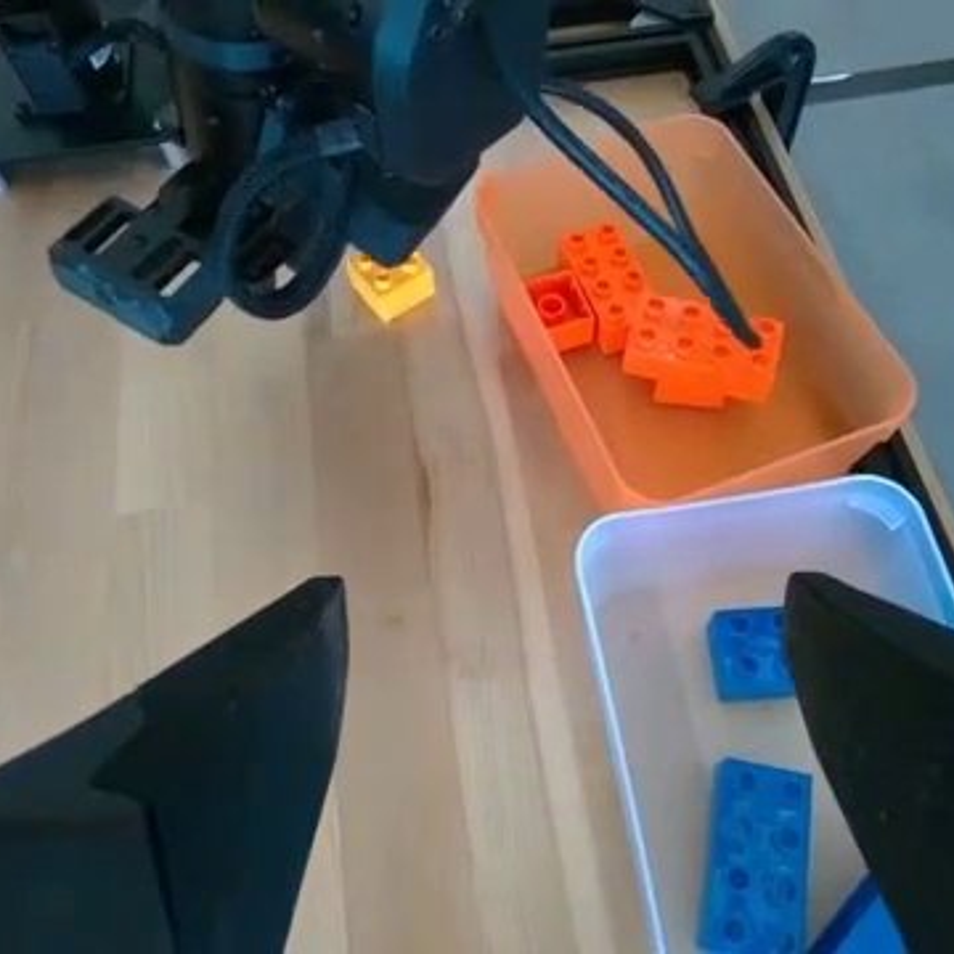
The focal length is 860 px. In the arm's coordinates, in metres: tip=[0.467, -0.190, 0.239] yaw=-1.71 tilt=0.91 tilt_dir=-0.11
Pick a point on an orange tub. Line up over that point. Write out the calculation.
Orange tub: pixel (814, 372)
Where the gripper would land: (553, 870)
Offset right in the image ≈ 0.124 m
Offset up in the image ≈ 0.203 m
Image right, in the arm's axes = (cos(yaw), sin(yaw)) = (cos(-1.71), sin(-1.71)) = (-0.139, -0.990)
Image up, in the arm's axes = (-sin(yaw), cos(yaw)) = (0.990, -0.139)
Move = offset right × image right + offset up × image up = 0.124 × (-0.139, -0.990) + 0.203 × (0.990, -0.139) = (0.184, -0.151) m
Target = tip + move = (0.467, -0.190) + (0.184, -0.151) = (0.651, -0.341) m
Length of the move = √(0.184² + (-0.151)²) = 0.238 m
Lined up already (within 0.02 m)? 0.238 ≥ 0.02, so no
